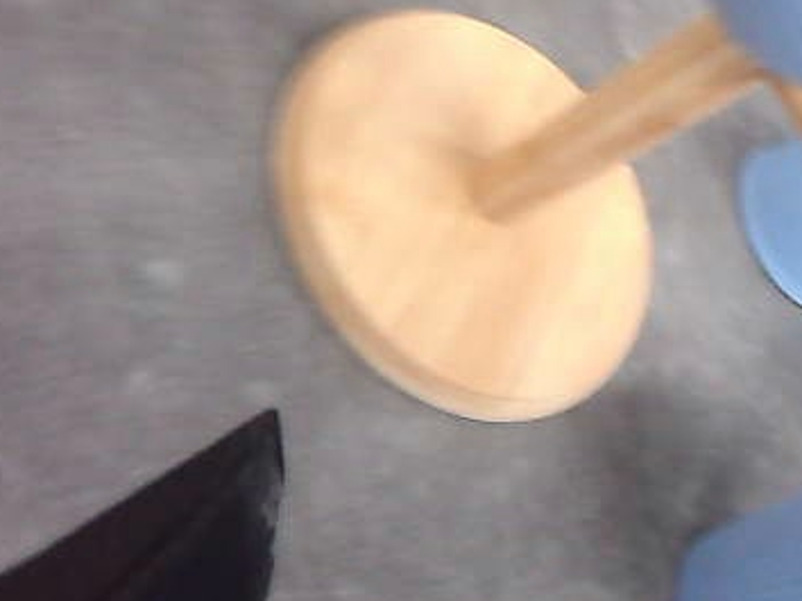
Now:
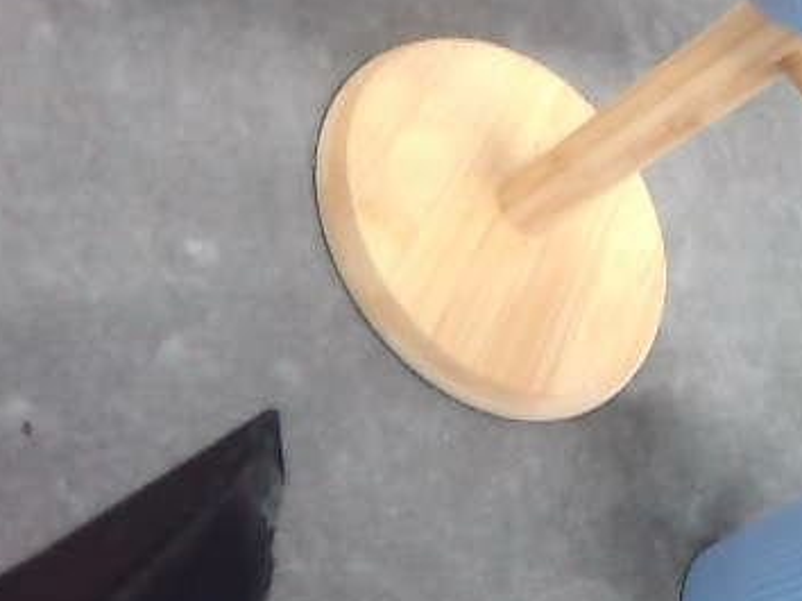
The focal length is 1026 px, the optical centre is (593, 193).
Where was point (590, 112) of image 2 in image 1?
[569, 90]
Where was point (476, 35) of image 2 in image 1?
[444, 5]
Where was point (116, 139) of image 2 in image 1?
[61, 156]
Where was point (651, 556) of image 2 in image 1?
[644, 550]
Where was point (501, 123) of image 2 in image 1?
[478, 104]
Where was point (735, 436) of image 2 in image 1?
[728, 415]
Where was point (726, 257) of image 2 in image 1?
[716, 225]
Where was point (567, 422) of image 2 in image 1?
[550, 421]
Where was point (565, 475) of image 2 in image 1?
[554, 474]
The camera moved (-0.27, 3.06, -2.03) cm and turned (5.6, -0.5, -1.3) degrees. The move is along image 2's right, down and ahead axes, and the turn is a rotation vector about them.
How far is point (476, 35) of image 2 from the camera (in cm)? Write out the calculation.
Match in image 1: (444, 5)
Lens distortion: small
With the camera's turn undone = (444, 5) rotated by (-5.6, 0.5, 1.3) degrees = (458, 104)
Shift in y = 104 − 35 = 69 px
Pixels from centre = 104 − 193 = -89 px
Depth = (focal length × move down − pixels from centre × move ahead) ÷ shift = (1026 × 3.06 − (-89) × (-2.03)) ÷ 69 = (3139.56 − 180.67) ÷ 69 = 2958.89 ÷ 69 = 42.9 cm
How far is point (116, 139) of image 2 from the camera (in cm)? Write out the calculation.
Match in image 1: (61, 156)
Lens distortion: small
With the camera's turn undone = (61, 156) rotated by (-5.6, 0.5, 1.3) degrees = (72, 244)
Shift in y = 244 − 139 = 105 px
Pixels from centre = 244 − 193 = 51 px
Depth = (focal length × move down − pixels from centre × move ahead) ÷ shift = (1026 × 3.06 − 51 × (-2.03)) ÷ 105 = (3139.56 − (-103.53)) ÷ 105 = 3243.09 ÷ 105 = 30.9 cm
